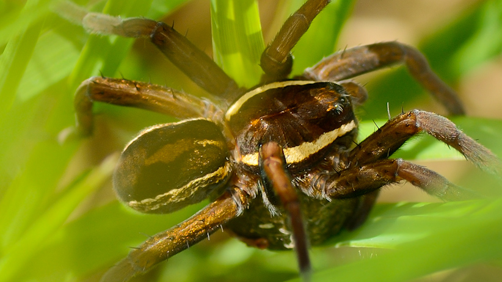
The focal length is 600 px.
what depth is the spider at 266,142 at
4.2cm

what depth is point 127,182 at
4.1cm

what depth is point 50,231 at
4.4cm

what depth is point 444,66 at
5.3cm

